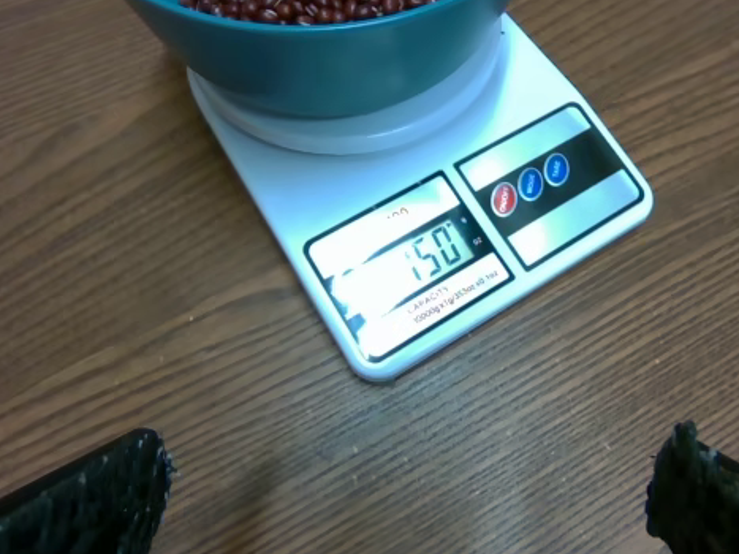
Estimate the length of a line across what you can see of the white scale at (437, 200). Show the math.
Real size ≈ 14.9 cm
Edge pixels: (275, 234), (554, 67)
Size in pixels = √((554 - 275)² + (234 - 67)²) = 325 px
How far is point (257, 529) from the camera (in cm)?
18.6
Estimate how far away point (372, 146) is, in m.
0.21
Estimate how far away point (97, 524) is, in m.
0.08
